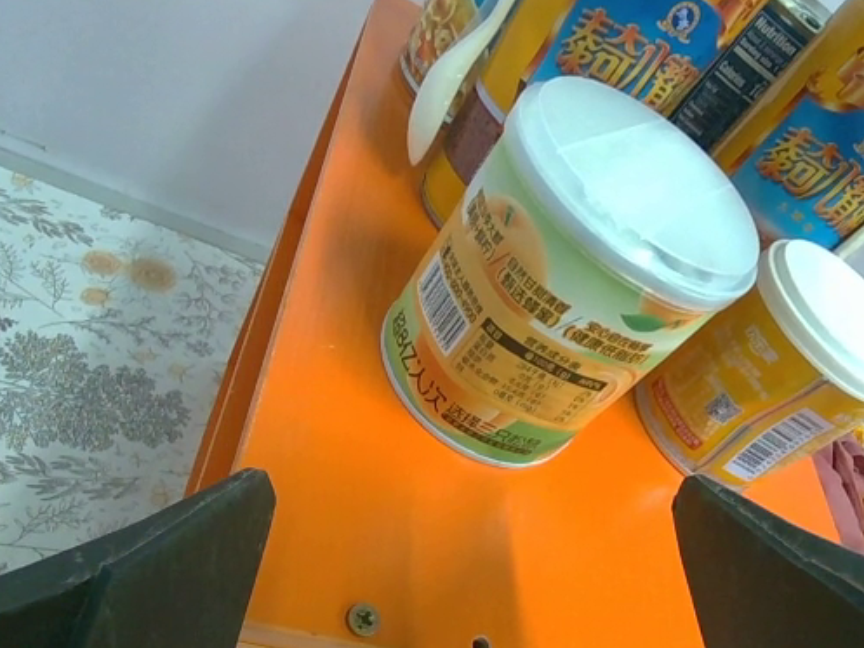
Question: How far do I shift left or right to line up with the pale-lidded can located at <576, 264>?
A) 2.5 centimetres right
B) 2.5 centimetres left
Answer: A)

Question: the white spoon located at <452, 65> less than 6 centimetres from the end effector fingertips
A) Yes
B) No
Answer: B)

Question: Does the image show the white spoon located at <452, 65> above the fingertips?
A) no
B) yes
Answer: B)

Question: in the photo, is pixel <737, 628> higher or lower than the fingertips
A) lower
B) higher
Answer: A)

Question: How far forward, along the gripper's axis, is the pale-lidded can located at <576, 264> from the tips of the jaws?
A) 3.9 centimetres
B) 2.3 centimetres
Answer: A)

